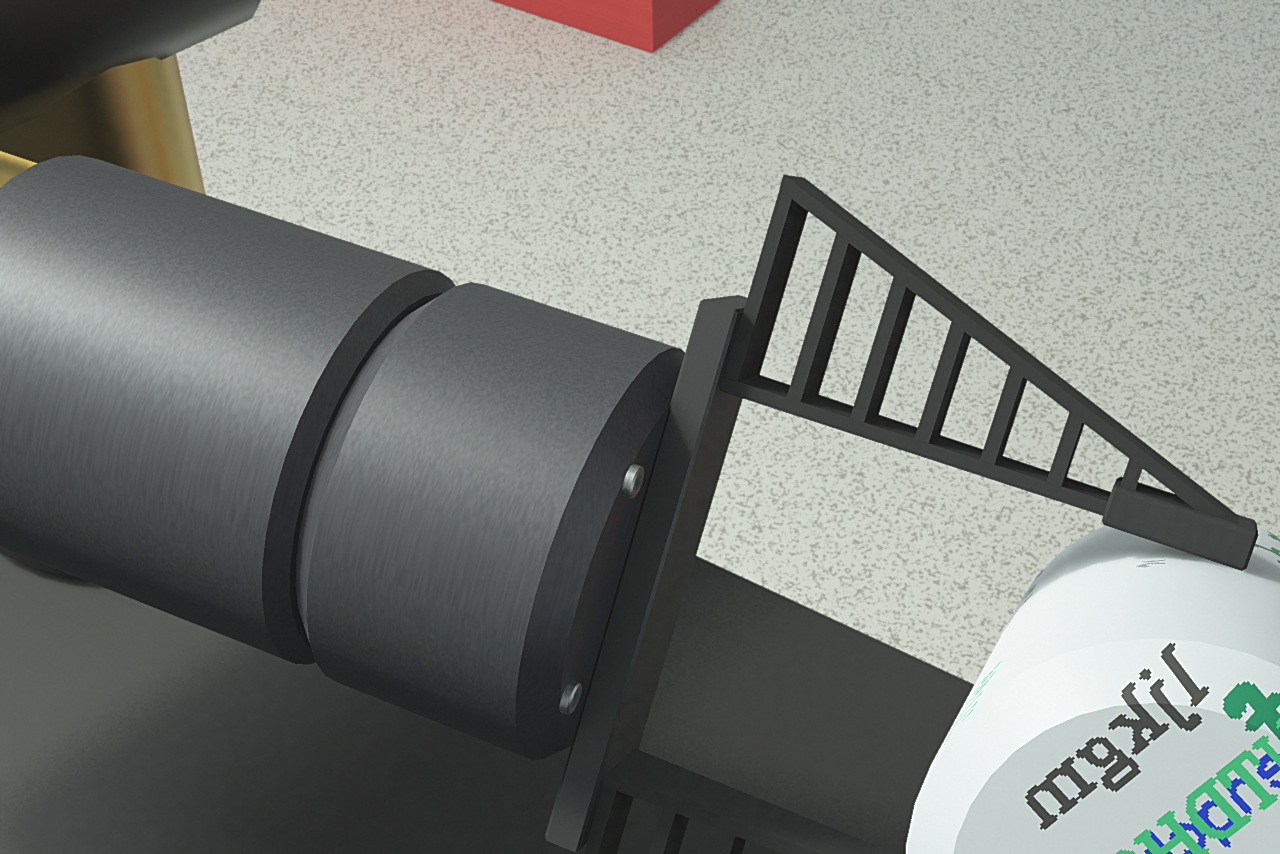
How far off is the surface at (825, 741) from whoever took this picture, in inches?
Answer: 17.0
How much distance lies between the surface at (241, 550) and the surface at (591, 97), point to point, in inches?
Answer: 65.7
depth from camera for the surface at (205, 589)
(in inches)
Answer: 11.1
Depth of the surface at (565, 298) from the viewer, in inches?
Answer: 64.9
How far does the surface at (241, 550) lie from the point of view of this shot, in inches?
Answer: 10.8
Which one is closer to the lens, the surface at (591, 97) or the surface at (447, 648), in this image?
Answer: surface at (447, 648)
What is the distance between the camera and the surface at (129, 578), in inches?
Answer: 11.4
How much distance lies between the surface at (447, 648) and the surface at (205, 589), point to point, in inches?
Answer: 1.7
